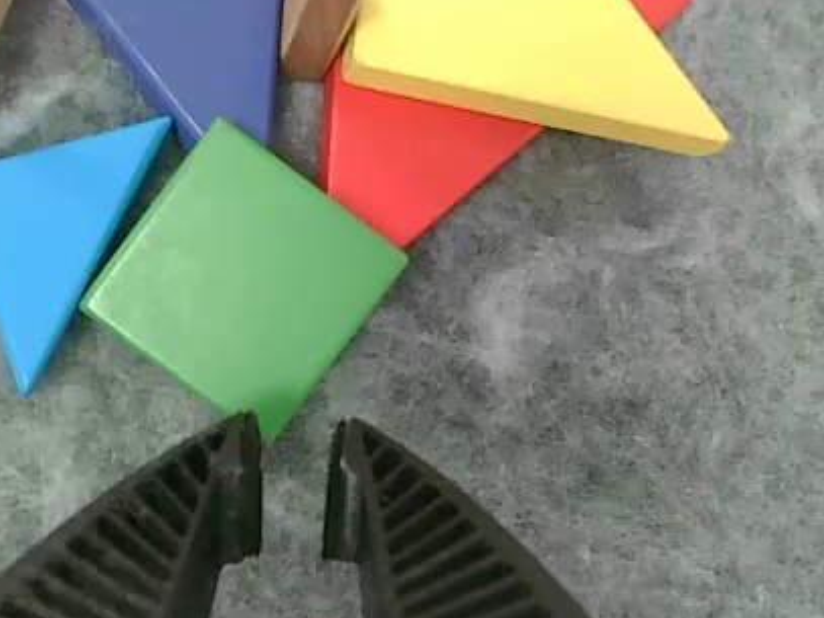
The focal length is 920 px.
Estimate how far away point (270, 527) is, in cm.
14.2
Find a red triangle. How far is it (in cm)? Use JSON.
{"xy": [403, 159], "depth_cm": 15.0}
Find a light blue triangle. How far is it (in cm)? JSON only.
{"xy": [39, 211], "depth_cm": 13.3}
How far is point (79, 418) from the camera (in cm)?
13.8
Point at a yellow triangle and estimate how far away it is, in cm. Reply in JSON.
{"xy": [495, 13], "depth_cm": 15.1}
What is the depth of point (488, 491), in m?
0.15
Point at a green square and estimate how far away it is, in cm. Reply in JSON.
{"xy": [248, 280], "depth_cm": 13.3}
